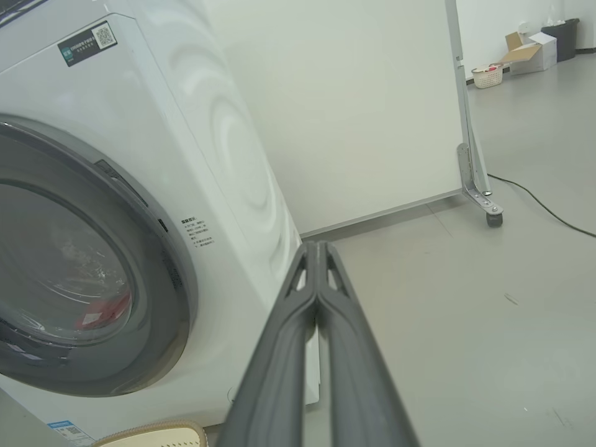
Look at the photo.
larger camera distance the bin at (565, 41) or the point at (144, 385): bin at (565, 41)
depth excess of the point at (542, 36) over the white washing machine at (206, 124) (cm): 173.3
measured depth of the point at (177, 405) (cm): 54.9
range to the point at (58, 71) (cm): 34.4
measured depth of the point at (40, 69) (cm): 34.2
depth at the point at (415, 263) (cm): 83.8
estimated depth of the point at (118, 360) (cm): 45.0
